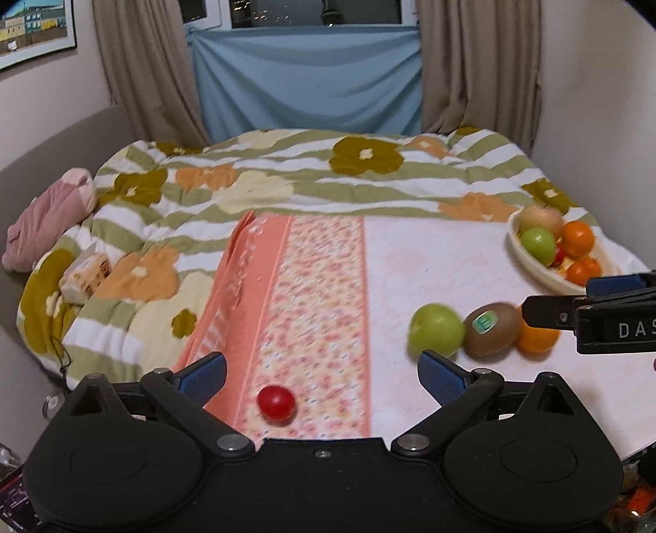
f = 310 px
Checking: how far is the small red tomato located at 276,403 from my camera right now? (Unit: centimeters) 23.3 centimeters
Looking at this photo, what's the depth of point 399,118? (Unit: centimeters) 140.6 centimeters
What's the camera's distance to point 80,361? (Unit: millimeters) 484 millimeters
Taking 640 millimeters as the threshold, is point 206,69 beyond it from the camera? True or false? true
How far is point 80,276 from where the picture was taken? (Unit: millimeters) 558 millimeters
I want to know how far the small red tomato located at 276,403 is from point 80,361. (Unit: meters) 0.545 meters
